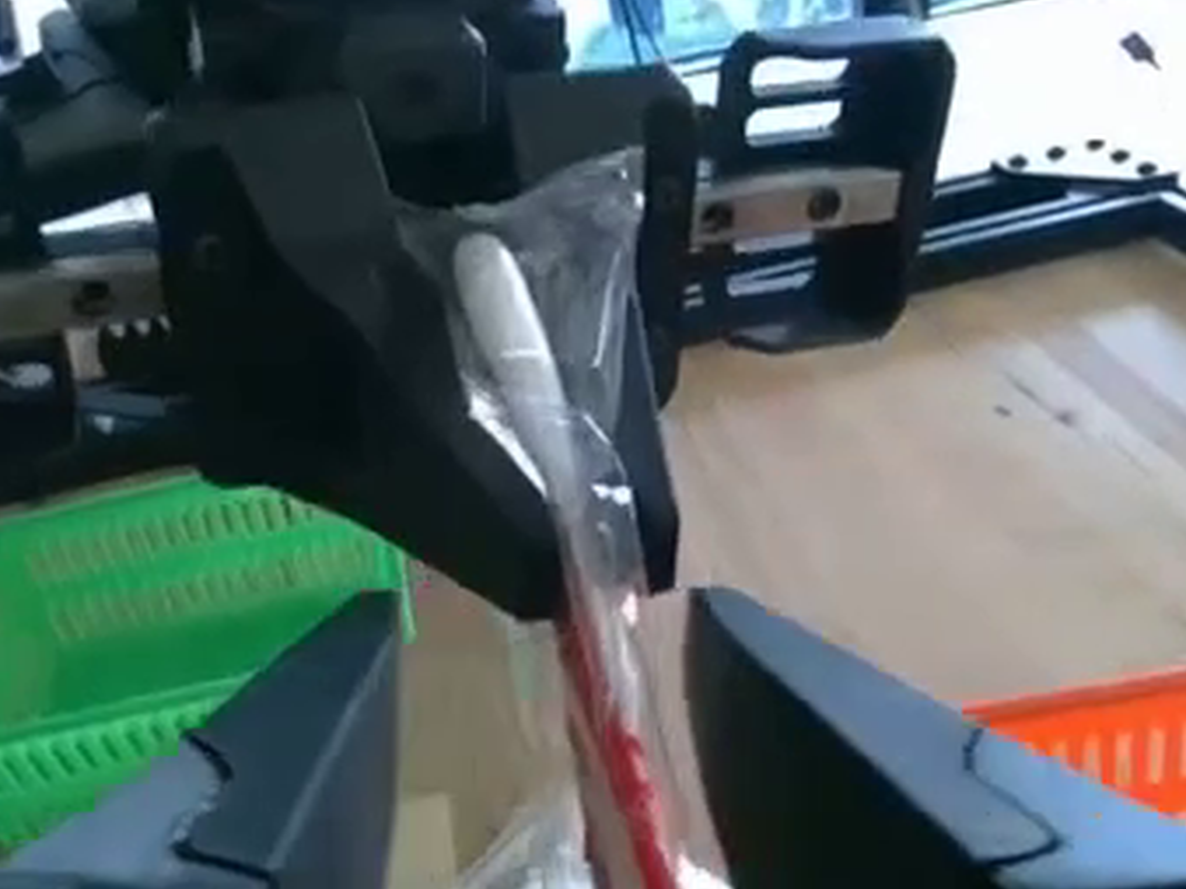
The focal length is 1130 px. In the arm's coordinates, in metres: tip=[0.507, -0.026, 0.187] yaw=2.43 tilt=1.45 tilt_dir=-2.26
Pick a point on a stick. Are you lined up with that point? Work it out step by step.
Stick: at (613, 750)
Going straight down, the gripper lands at: (564, 638)
Offset right in the picture ≈ 0.003 m
Offset up in the picture ≈ -0.004 m
Picture right, in the arm's axes = (cos(yaw), sin(yaw)) = (cos(2.43), sin(2.43)) = (-0.757, 0.653)
Picture up, in the arm's axes = (-sin(yaw), cos(yaw)) = (-0.653, -0.757)
Move = offset right × picture right + offset up × picture up = 0.003 × (-0.757, 0.653) + (-0.004) × (-0.653, -0.757) = (0.000, 0.005) m
Target = tip + move = (0.507, -0.026) + (0.000, 0.005) = (0.507, -0.021) m
Distance to move = √(0.000² + 0.005²) = 0.005 m
Lined up (within 0.02 m)? 0.005 < 0.02, so yes
